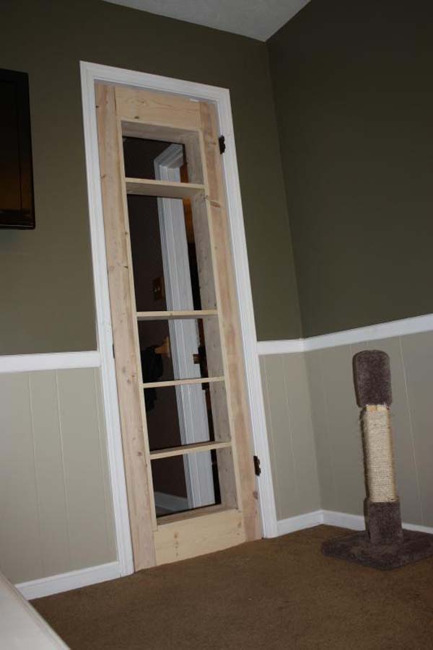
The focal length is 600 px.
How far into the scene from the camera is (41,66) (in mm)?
2631

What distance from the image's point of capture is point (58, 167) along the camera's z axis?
8.57 ft

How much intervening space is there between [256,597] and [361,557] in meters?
0.47

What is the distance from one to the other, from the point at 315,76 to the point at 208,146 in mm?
635

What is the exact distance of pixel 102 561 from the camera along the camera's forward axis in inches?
96.2

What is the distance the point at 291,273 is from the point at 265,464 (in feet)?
3.28

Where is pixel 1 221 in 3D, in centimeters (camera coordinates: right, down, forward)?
(-82, -39, 228)

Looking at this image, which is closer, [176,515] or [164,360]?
[176,515]

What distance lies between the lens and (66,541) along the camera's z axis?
2.38 metres

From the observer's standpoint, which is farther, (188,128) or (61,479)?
(188,128)

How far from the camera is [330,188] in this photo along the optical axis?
2.93 m

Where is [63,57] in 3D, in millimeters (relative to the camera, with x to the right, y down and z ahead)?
(-686, -1203, 2697)

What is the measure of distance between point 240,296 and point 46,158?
3.60 feet

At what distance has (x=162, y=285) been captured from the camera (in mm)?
3711

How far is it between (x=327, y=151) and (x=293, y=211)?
1.23ft

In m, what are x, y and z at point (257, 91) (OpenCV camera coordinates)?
(0.22, -1.26, 3.24)

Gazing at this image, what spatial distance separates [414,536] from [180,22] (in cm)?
266

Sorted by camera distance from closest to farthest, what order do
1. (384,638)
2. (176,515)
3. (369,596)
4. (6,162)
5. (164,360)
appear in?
(384,638) → (369,596) → (6,162) → (176,515) → (164,360)

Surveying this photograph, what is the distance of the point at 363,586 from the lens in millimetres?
2045

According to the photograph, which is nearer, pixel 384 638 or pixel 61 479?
pixel 384 638

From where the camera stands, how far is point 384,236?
8.64ft

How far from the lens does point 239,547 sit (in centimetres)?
270

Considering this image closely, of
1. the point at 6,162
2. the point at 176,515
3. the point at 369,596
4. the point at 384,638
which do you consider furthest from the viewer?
the point at 176,515
